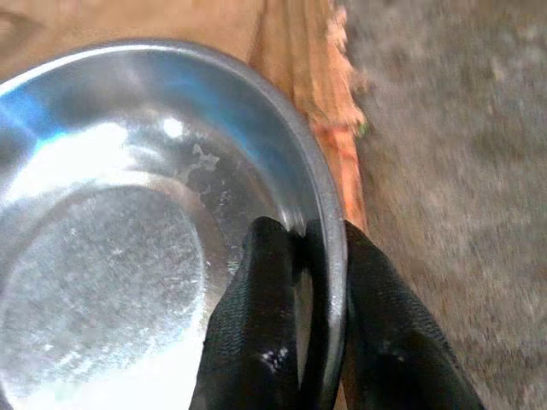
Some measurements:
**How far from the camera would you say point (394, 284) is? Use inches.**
Around 2.7in

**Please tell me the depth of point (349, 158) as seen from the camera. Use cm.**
Around 13.2cm

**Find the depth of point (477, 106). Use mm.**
Around 138mm

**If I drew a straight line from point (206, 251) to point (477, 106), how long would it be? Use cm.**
Around 12.0cm

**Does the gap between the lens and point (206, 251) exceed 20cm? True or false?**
False

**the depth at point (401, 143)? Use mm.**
Around 138mm

